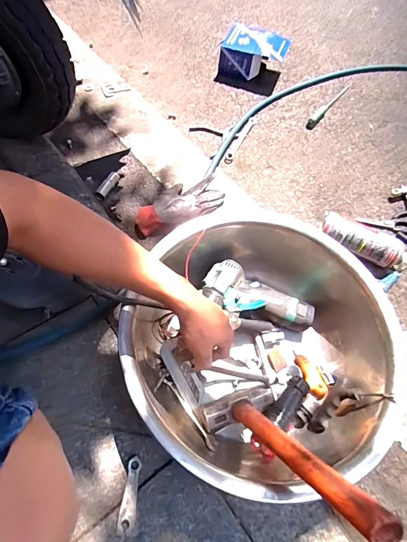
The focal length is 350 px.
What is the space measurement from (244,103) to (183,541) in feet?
3.320

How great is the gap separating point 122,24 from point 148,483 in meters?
1.318

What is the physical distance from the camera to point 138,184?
0.824 m

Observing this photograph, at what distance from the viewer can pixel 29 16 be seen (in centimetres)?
52.4

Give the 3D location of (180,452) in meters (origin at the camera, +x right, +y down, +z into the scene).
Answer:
(-0.030, 0.227, 0.462)

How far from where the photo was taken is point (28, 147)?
0.759 metres

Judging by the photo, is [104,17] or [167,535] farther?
[104,17]

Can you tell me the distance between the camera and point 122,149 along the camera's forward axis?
0.869 m

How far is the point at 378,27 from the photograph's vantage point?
1.300 m

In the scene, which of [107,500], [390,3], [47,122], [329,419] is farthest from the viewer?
[390,3]

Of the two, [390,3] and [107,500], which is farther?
[390,3]

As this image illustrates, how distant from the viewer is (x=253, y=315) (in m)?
0.658

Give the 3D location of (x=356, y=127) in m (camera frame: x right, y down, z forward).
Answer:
(0.438, -0.416, 1.010)

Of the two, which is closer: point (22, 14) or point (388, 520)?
point (388, 520)

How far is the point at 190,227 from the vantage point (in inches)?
23.73

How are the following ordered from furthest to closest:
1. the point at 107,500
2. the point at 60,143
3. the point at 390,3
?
the point at 390,3, the point at 60,143, the point at 107,500

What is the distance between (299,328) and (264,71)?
0.857 meters

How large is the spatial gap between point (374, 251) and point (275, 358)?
0.308 meters

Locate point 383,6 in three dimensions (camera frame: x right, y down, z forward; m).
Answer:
(0.729, -1.074, 1.395)

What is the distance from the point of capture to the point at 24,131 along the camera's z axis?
2.388 feet

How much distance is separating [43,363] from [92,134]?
0.591m

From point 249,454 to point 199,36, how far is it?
1.242 meters

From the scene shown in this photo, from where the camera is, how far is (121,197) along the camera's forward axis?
2.615 feet
